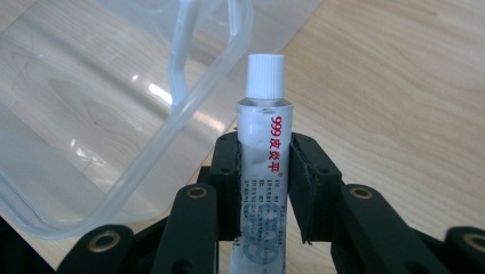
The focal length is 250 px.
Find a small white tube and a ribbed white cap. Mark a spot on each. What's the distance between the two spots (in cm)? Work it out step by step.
Small white tube: pixel (264, 111), depth: about 8.7 cm
Ribbed white cap: pixel (264, 88), depth: about 9.1 cm
Gap across the image: about 0.9 cm
Depth gap = 9.1 - 8.7 = 0.4 cm
Straight-line distance = sqrt(gap across the image^2 + depth gap^2) = sqrt(0.9^2 + 0.4^2) = 1.0 cm
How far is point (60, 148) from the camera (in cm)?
24.8
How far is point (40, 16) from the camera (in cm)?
30.5
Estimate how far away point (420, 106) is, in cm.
23.4
